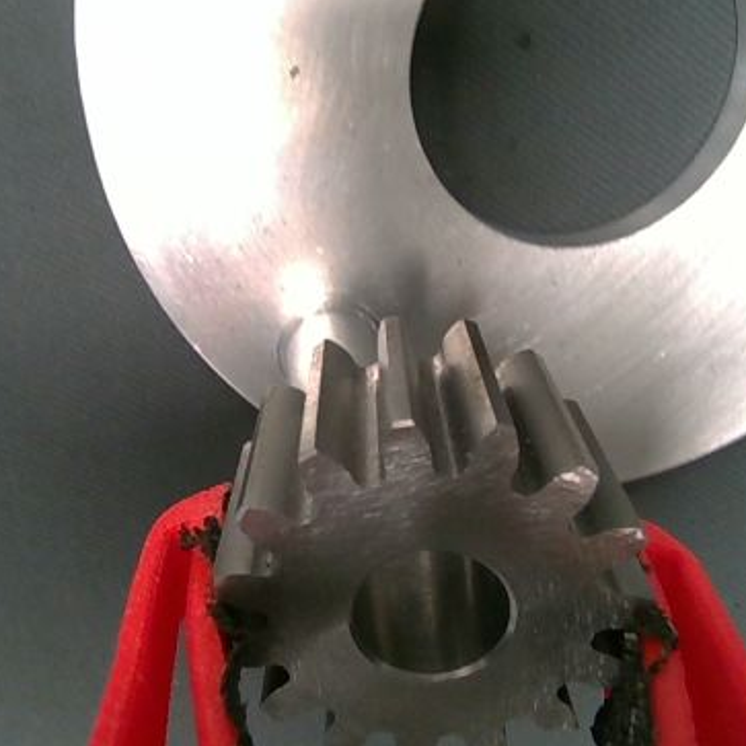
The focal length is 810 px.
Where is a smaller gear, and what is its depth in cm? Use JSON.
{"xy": [432, 537], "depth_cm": 7.4}
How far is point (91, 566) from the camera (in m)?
0.145
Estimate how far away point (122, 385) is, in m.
0.131
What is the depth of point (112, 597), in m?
0.148
